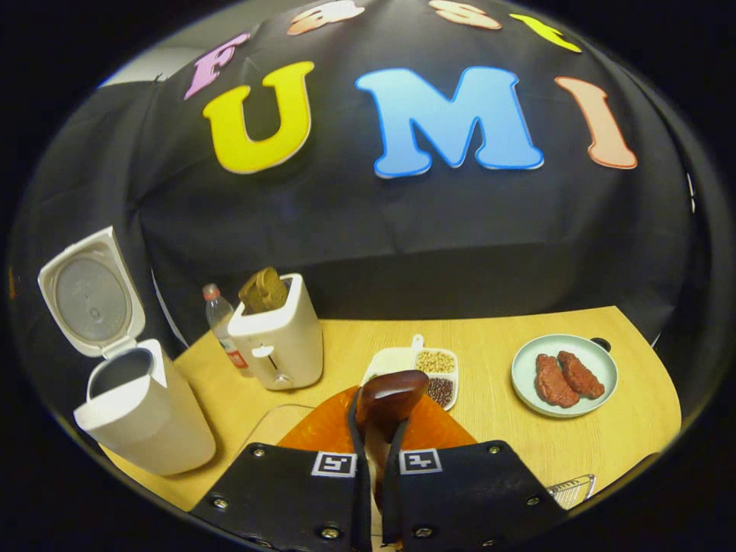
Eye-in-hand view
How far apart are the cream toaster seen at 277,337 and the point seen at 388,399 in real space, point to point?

Approx. 30.5 centimetres.

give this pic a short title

Gripper over a tabletop food setup

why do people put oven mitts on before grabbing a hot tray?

To avoid burning their hands

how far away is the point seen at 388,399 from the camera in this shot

Approx. 8.6 centimetres.

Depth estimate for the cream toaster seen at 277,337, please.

Approx. 34.8 centimetres.

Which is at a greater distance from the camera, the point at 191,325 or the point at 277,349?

The point at 191,325.

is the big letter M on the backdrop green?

No, the big M is blue.

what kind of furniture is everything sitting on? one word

Table

